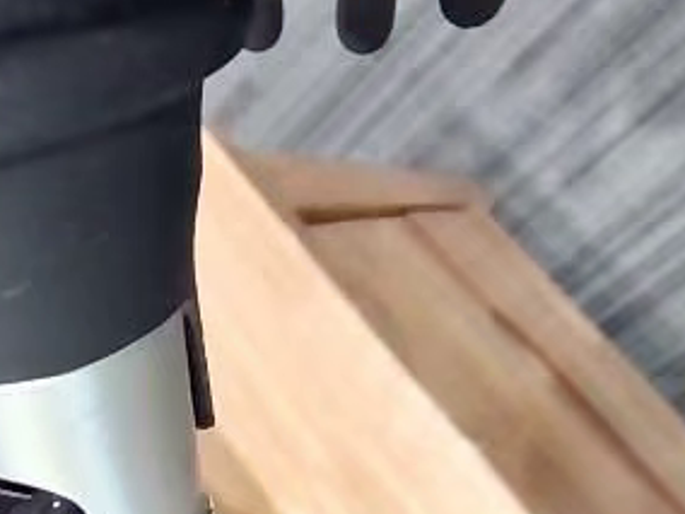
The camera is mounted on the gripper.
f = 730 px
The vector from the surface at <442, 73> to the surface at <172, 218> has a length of 542 mm.
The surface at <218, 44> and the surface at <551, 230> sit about 529 mm from each other.
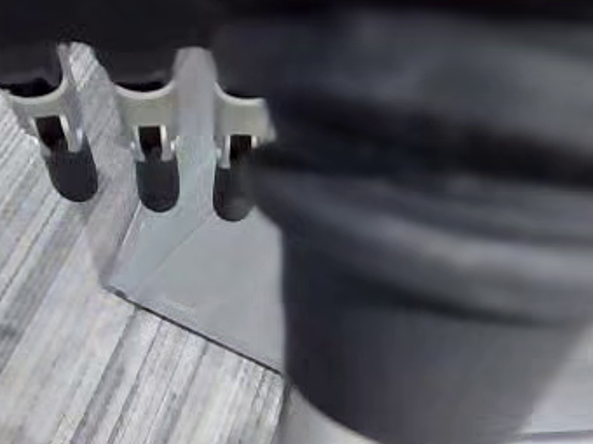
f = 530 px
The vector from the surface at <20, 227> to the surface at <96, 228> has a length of 89 mm.
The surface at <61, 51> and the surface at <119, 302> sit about 540 mm from each other.
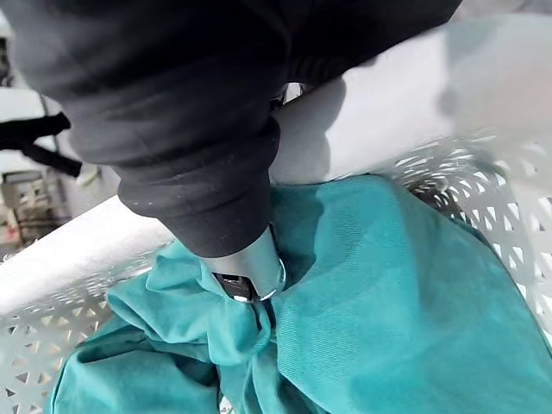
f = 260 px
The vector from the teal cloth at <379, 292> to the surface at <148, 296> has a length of 113 mm.
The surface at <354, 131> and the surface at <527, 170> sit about 65 mm from each other.
